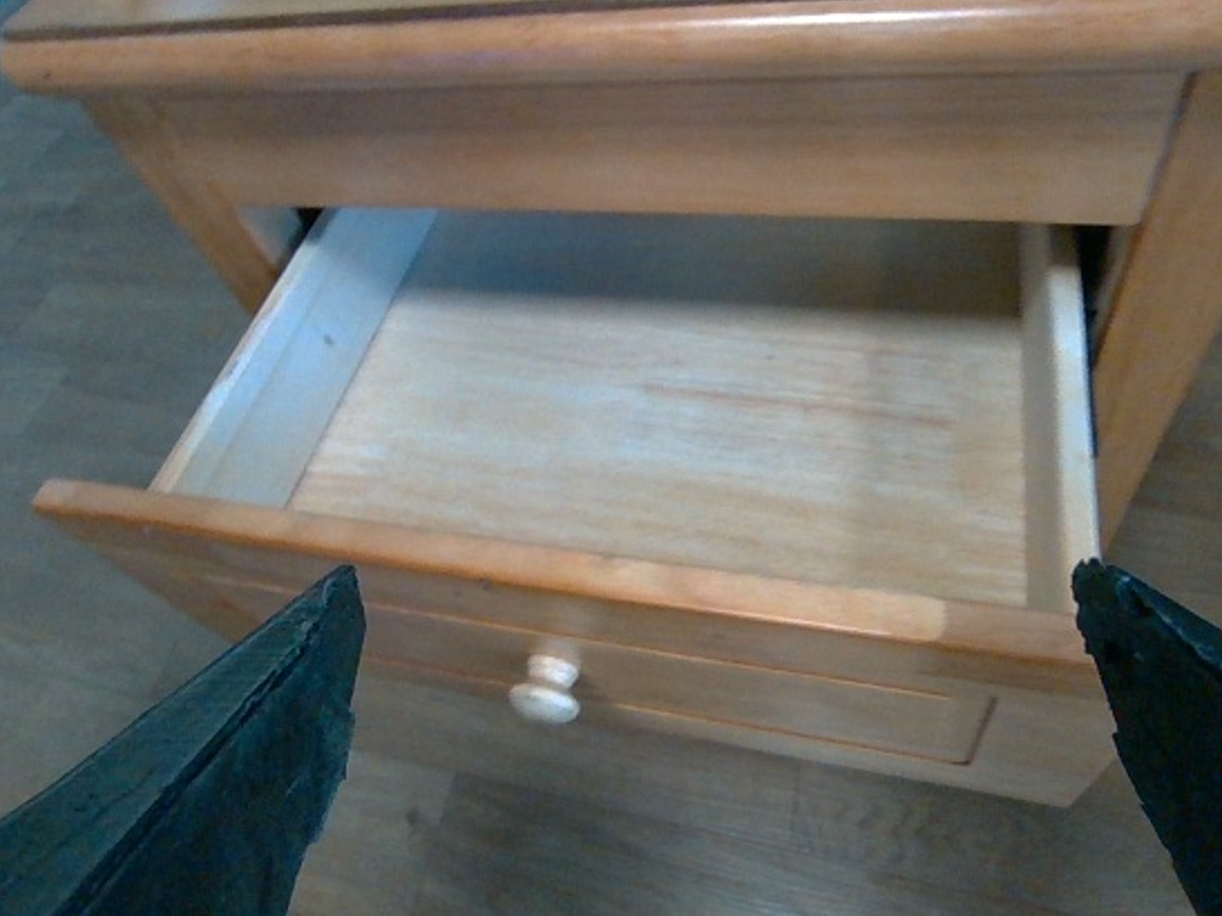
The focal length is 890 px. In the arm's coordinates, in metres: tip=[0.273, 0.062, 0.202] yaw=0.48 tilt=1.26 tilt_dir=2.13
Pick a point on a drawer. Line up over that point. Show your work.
Drawer: pixel (657, 427)
Where the gripper would land: below the image
Error right in the image ≈ -0.049 m
Error up in the image ≈ 0.217 m
Image right, in the arm's axes = (cos(yaw), sin(yaw)) = (cos(0.48), sin(0.48)) = (0.887, 0.462)
Image up, in the arm's axes = (-sin(yaw), cos(yaw)) = (-0.462, 0.887)
Move = error right × image right + error up × image up = -0.049 × (0.887, 0.462) + 0.217 × (-0.462, 0.887) = (-0.144, 0.170) m
Goal = tip + move = (0.273, 0.062) + (-0.144, 0.170) = (0.129, 0.232) m
Distance to move = √((-0.144)² + 0.170²) = 0.223 m
Lined up to begin with (within 0.02 m)? 0.223 ≥ 0.02, so no
